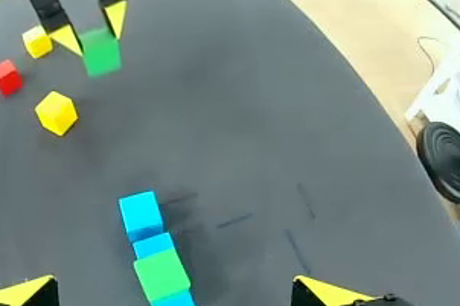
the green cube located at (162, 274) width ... 2.9 centimeters
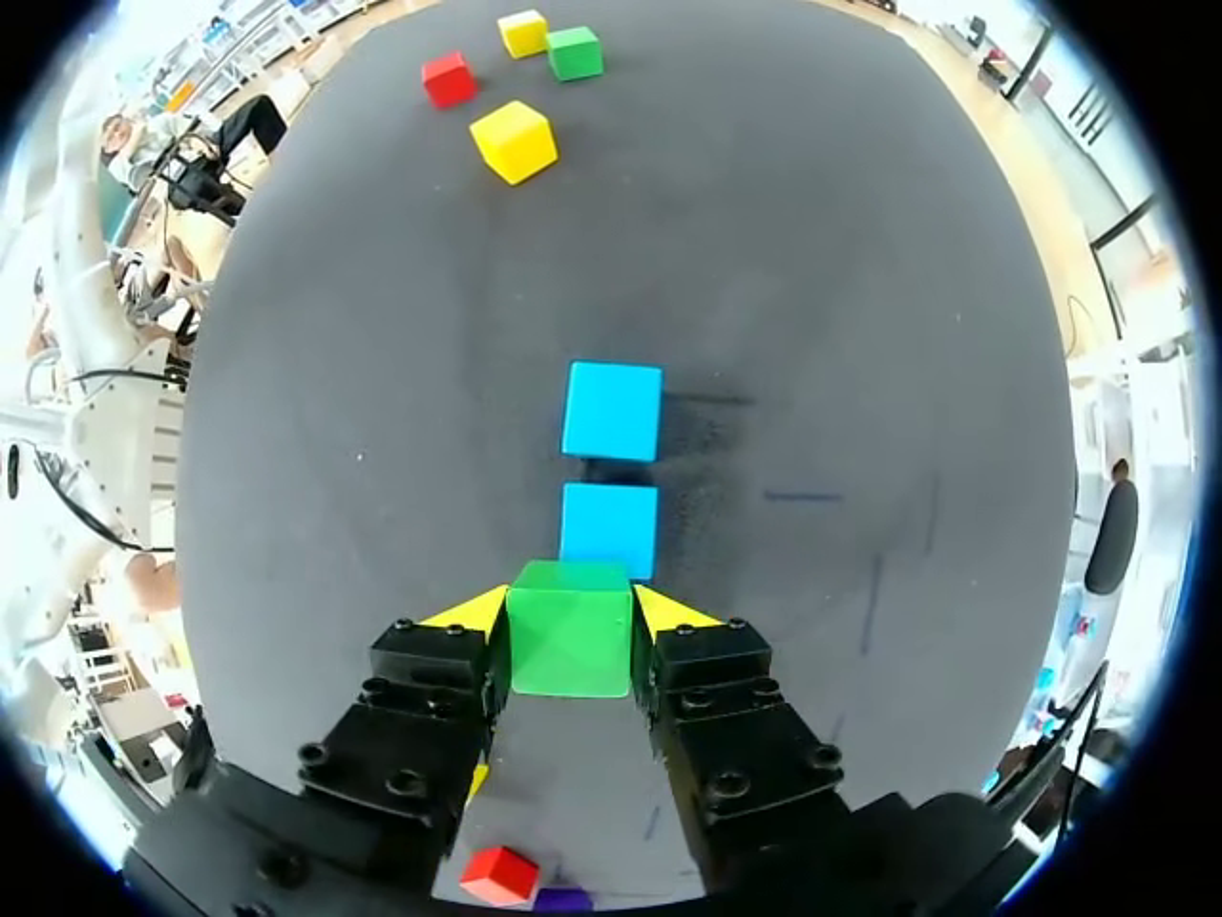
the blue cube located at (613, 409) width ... 3.0 centimeters
